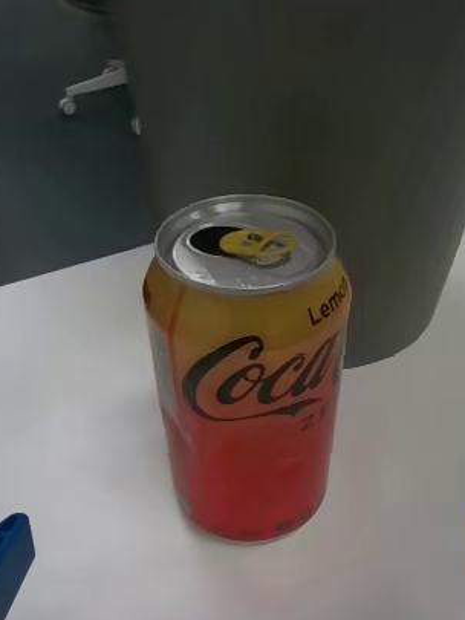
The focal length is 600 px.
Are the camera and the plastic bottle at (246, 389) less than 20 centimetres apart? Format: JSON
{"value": null}
farther from camera: the point at (343, 17) or the point at (97, 112)? Format: JSON
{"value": "point at (97, 112)"}
Where in the image do you see the can, and how far from the camera (in cm)? Format: JSON
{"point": [248, 369], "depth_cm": 17.1}
how far is the point at (106, 308) from the point at (318, 509) in real life
Give it in cm. Format: JSON
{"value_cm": 18.2}
